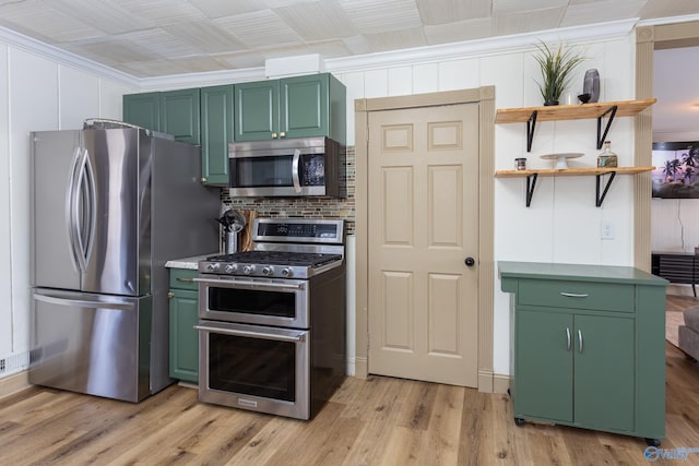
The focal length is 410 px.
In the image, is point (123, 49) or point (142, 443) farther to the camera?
point (123, 49)

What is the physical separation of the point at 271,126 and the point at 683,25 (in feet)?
8.70

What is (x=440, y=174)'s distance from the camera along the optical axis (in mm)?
2898

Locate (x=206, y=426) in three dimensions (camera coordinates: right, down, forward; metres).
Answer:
(-0.83, 1.13, 2.37)

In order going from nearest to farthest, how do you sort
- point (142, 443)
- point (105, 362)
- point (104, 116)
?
point (142, 443) < point (105, 362) < point (104, 116)

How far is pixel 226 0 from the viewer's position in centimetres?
228

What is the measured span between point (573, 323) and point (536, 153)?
1.13 m

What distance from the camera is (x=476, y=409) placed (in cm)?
256

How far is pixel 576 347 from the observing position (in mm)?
2219

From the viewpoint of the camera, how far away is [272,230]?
3.21 metres

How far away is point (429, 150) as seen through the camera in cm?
292

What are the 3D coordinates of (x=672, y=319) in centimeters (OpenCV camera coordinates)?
(364, 97, 457)

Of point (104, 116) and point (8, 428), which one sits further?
point (104, 116)

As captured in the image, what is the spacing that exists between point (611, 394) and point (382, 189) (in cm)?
187

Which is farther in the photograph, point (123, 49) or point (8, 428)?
point (123, 49)

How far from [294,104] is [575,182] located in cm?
195

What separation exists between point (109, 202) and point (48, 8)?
1161mm

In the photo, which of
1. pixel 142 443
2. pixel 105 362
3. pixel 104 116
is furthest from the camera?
pixel 104 116

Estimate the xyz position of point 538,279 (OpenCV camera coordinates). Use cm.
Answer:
(106, 26, 227)

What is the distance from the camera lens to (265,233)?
323 cm

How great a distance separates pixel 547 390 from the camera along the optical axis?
2275 mm

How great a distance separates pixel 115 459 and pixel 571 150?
10.4 ft

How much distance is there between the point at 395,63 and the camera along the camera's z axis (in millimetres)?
2969
